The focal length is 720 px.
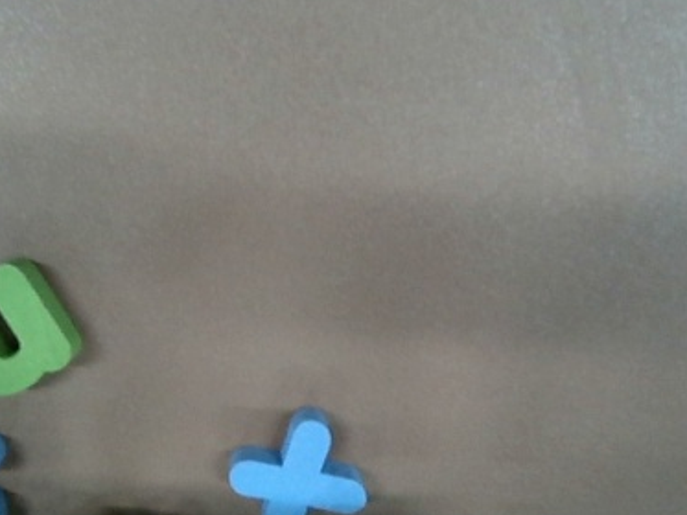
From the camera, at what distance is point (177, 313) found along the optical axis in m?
0.148

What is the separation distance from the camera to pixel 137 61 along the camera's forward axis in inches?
5.47

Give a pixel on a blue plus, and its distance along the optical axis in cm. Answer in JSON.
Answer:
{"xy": [297, 475], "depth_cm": 14.7}

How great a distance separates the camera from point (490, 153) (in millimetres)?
148

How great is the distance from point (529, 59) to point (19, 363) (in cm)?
11.8

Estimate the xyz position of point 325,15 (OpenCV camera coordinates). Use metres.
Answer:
(-0.004, -0.046, 0.141)

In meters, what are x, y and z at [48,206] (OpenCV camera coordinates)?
(-0.059, -0.010, 0.142)

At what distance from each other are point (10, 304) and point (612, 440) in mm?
133

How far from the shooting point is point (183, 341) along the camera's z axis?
14.9 cm

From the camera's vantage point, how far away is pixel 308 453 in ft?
0.480

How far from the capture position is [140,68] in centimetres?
13.9

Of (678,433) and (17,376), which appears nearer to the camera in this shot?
(17,376)

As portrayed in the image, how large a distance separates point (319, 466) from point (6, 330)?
71 mm

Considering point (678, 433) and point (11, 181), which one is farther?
point (678, 433)

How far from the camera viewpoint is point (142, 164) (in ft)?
0.467

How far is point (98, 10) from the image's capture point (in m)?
0.137

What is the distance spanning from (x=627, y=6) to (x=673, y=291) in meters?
0.060
